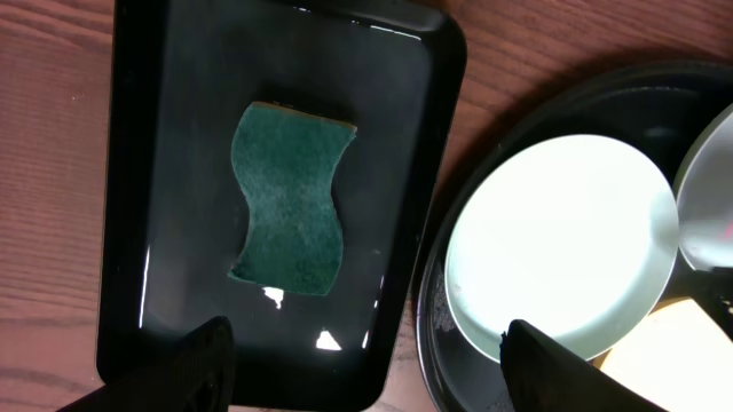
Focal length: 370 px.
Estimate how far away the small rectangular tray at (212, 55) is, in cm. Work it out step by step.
True size ≈ 19.0 cm
Edge pixels: (107, 191), (427, 209)
Size in pixels = √((427 − 107)² + (209 − 191)²) = 321 px
Depth = focal length × true size ÷ size in pixels = 370 × 19.0 ÷ 321 = 21.9 cm
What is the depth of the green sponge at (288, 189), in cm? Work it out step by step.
True size ≈ 11.1 cm
Edge pixels: (278, 287), (296, 111)
Size in pixels = √((296 − 278)² + (287 − 111)²) = 177 px
Depth = focal length × true size ÷ size in pixels = 370 × 11.1 ÷ 177 = 23.2 cm
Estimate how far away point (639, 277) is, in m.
0.298
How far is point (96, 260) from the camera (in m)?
0.254
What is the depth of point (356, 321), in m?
0.289
